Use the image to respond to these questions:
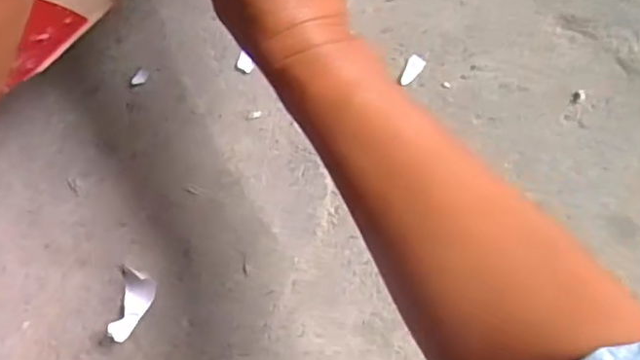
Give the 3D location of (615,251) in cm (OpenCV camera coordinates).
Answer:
(20.6, 5.0, 42.3)

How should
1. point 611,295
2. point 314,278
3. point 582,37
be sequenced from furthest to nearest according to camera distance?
point 314,278 → point 582,37 → point 611,295

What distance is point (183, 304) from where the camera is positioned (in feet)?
1.588

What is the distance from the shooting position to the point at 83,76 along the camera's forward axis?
1.584 ft

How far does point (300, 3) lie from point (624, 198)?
269mm

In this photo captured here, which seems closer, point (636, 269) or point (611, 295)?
point (611, 295)

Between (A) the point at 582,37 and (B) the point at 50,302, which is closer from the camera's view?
(A) the point at 582,37

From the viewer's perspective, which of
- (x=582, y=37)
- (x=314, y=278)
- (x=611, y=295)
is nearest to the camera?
(x=611, y=295)

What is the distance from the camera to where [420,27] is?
441 millimetres

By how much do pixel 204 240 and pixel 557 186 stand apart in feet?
0.867

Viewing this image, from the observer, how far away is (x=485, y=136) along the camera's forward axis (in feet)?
1.429

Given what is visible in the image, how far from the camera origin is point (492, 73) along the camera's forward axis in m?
0.432

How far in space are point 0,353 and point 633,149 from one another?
1.670ft

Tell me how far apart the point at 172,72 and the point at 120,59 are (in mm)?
43

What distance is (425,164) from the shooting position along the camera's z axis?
0.266m

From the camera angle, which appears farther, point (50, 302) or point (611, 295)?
point (50, 302)

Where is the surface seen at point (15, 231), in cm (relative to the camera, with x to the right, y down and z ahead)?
(-24.1, 4.1, 49.3)

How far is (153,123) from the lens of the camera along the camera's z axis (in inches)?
18.75

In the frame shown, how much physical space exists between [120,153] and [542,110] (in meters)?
0.315

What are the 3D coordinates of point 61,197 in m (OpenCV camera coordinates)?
(-0.202, 0.014, 0.488)

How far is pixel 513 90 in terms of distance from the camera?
0.430m

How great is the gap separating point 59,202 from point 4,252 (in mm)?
62

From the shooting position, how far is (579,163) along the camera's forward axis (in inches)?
16.73
